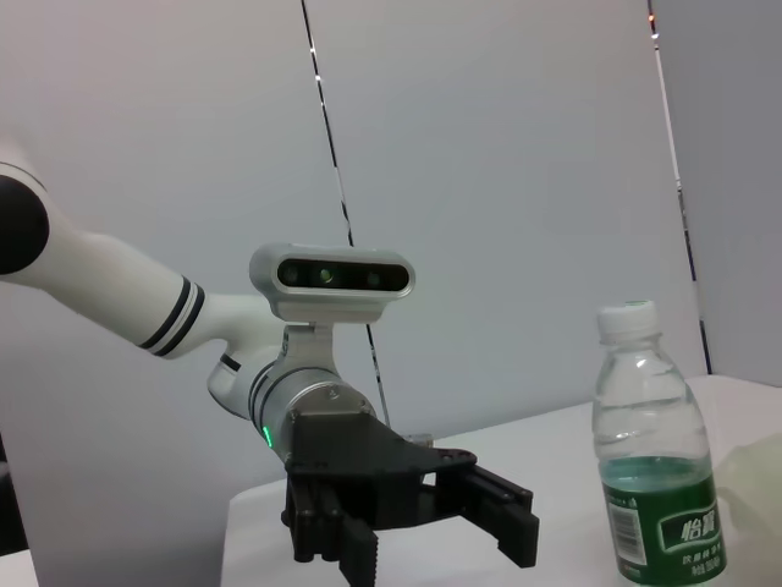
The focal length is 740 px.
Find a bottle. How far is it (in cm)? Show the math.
Position in the image: (649, 464)
Edge pixels: (596, 455), (707, 435)
Apparent size = sqrt((707 - 596)^2 + (455 - 435)^2) = 113 px
True size ≈ 5.9 cm
Distance = focal length * true size / apparent size = 740 * 5.9 / 113 = 38.6 cm
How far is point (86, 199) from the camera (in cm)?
80.8
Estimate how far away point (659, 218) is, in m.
0.92
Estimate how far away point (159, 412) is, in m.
0.82
